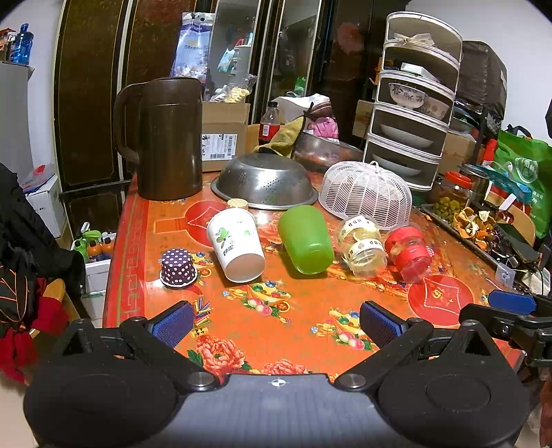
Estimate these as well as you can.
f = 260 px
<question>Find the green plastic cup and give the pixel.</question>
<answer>(305, 238)</answer>
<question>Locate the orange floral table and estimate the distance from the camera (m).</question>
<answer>(276, 321), 0.27m</answer>
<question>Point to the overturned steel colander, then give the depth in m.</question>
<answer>(266, 181), 0.50m</answer>
